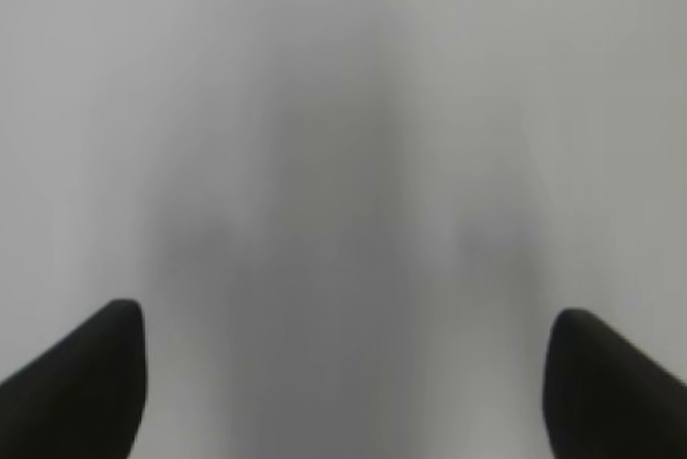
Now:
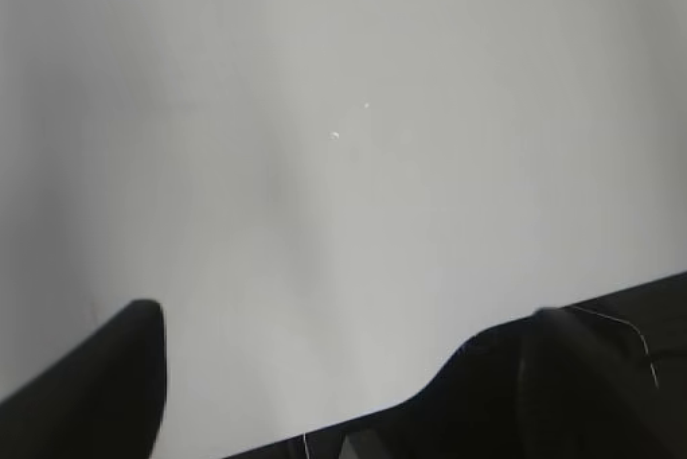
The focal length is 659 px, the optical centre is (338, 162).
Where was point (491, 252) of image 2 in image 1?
out of view
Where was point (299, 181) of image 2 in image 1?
out of view
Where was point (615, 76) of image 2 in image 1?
out of view
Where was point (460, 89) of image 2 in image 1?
out of view
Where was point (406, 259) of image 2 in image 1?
out of view
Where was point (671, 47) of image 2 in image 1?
out of view
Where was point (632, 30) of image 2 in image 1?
out of view
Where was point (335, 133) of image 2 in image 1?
out of view
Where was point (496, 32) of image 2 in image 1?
out of view
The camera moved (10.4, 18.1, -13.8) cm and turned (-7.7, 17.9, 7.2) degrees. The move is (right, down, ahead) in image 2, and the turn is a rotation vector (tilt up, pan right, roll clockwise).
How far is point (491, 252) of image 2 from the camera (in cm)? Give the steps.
Match in image 1: out of view, so can't triangulate
Depth by eye ~ 35.3 cm
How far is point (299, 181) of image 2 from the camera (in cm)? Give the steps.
Match in image 1: out of view, so can't triangulate
Depth by eye ~ 34.9 cm
